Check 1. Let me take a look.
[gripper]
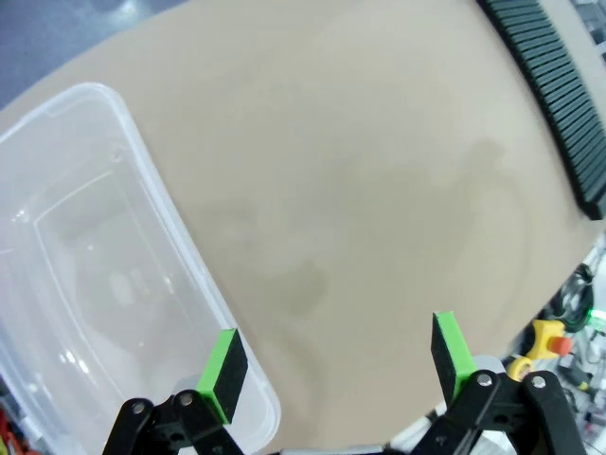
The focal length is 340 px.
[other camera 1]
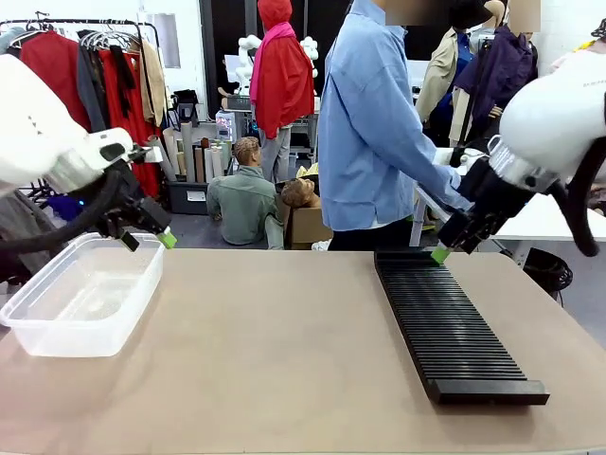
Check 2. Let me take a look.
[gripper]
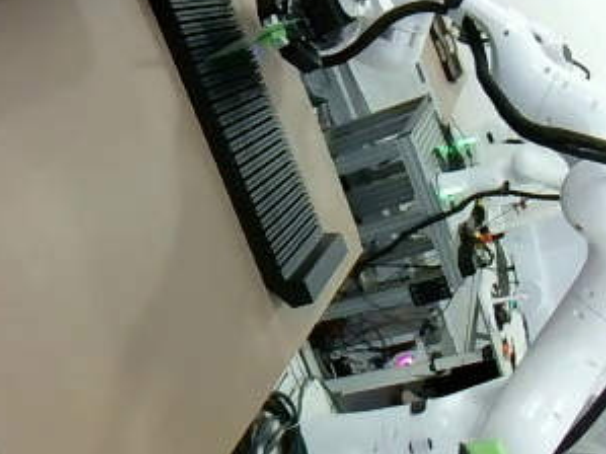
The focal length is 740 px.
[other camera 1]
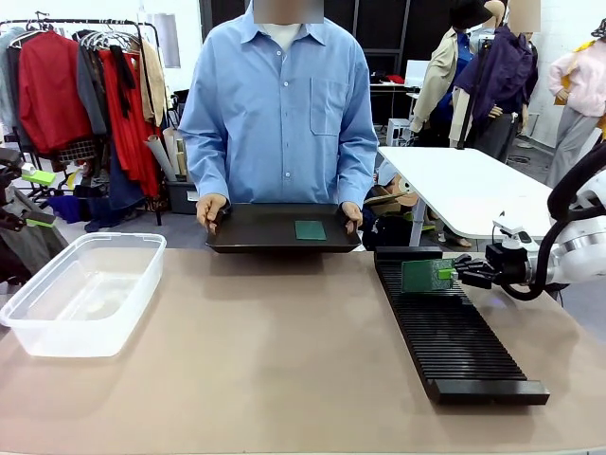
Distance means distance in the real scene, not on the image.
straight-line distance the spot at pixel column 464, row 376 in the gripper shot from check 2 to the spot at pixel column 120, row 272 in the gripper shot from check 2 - 264 cm
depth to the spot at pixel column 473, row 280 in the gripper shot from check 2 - 281 cm
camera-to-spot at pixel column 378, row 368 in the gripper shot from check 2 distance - 313 cm
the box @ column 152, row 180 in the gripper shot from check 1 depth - 23 cm
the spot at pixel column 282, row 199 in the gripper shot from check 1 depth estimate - 35 cm
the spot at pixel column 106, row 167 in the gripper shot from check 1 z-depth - 31 cm
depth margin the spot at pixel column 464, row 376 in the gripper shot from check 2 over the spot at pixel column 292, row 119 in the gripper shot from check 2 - 198 cm
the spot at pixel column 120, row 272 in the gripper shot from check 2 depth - 60 cm
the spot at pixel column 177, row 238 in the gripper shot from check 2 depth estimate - 70 cm
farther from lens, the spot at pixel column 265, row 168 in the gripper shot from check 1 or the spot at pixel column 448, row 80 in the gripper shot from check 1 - The spot at pixel column 448, row 80 in the gripper shot from check 1
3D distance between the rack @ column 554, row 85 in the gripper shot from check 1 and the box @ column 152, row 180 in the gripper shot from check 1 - 61 cm
